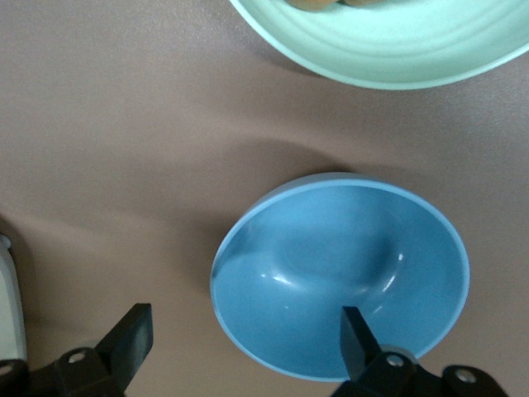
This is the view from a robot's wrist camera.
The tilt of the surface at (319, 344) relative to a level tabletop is 67°.
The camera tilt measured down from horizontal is 66°.
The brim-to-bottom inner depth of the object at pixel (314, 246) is 52 millimeters.
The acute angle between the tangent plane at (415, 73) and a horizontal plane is 57°.
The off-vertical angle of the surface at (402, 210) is 25°.
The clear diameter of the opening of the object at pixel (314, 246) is 128 millimeters.
